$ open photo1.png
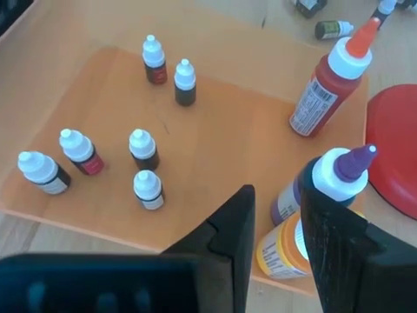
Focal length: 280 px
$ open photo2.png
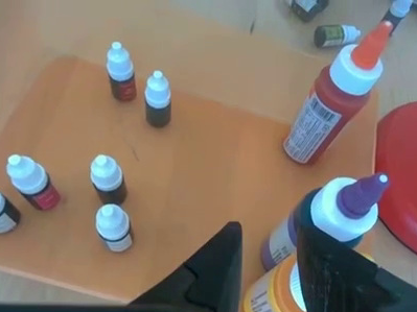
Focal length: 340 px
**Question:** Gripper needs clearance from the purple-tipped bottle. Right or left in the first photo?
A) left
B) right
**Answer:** A

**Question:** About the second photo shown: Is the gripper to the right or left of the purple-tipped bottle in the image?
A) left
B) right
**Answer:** A

